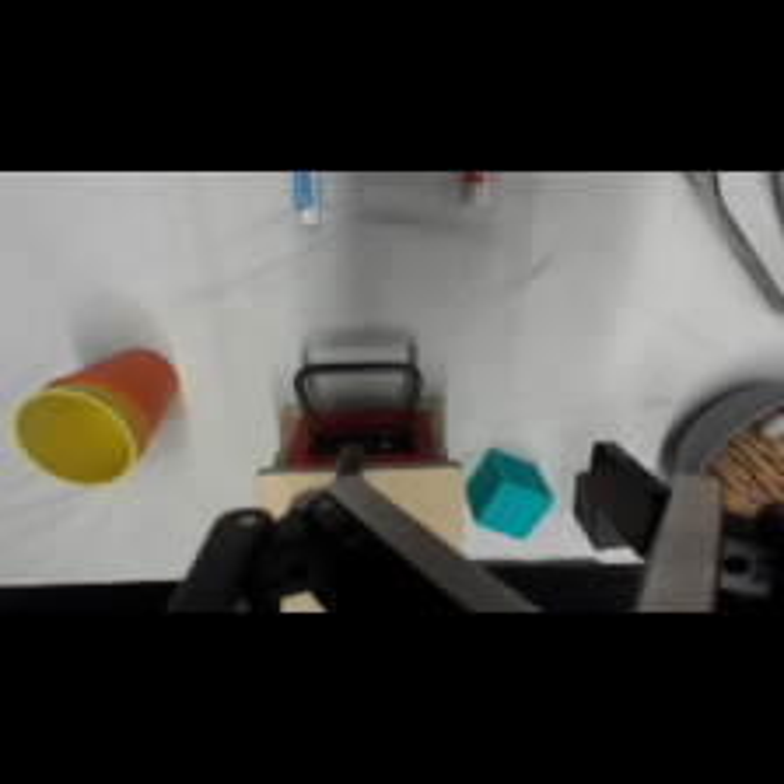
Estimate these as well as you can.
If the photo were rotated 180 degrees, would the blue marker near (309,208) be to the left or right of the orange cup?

left

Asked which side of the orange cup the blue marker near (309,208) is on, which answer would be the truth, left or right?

right

